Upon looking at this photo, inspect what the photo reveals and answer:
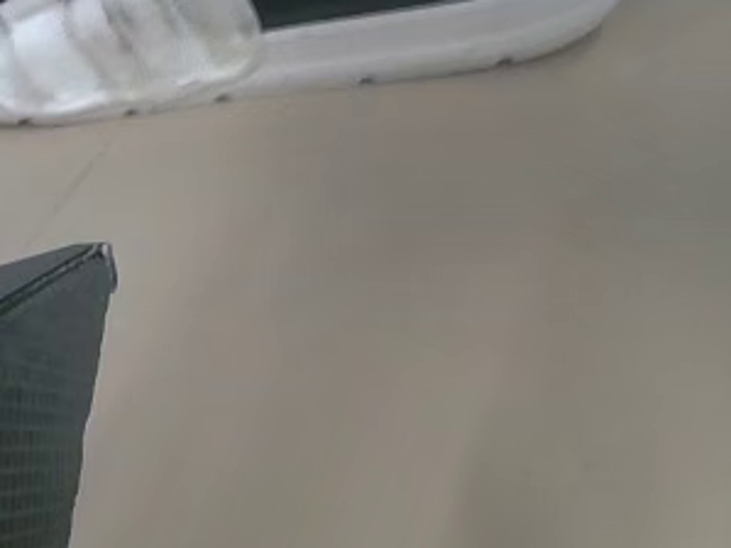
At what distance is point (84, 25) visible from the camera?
0.936ft

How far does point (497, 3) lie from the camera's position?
0.869ft

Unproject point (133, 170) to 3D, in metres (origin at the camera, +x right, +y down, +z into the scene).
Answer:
(-0.070, -0.032, 0.291)

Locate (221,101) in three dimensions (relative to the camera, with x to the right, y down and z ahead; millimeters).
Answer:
(-47, -56, 311)

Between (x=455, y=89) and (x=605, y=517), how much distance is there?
6.22 inches

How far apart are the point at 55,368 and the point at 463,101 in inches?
8.30

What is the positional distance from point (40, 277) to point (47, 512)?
0.065ft

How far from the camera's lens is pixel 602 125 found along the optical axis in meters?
0.25

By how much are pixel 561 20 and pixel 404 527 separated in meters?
0.16

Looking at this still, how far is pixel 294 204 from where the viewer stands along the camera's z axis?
0.839 ft

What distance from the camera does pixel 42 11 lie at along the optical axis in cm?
29.3

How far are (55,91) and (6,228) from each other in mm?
51

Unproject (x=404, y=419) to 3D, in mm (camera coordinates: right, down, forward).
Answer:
(7, 28, 186)

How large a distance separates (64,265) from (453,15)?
0.20m

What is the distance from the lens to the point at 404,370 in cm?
19.7

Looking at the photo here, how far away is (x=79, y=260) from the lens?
3.75 inches

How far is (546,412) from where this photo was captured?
0.593 ft

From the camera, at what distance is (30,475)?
3.03 inches
